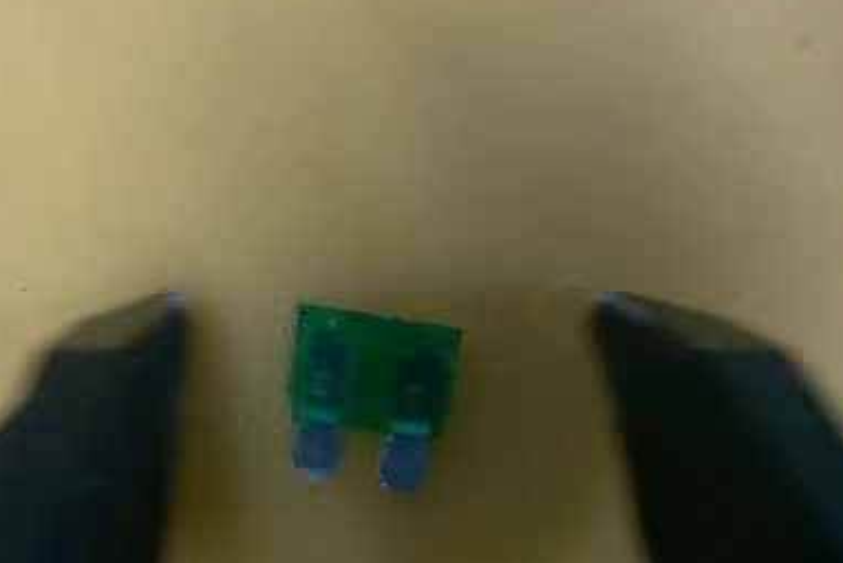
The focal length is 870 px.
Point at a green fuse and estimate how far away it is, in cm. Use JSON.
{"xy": [369, 385], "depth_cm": 9.5}
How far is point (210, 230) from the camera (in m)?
0.11
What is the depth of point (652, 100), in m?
0.12
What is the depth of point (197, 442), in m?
0.10
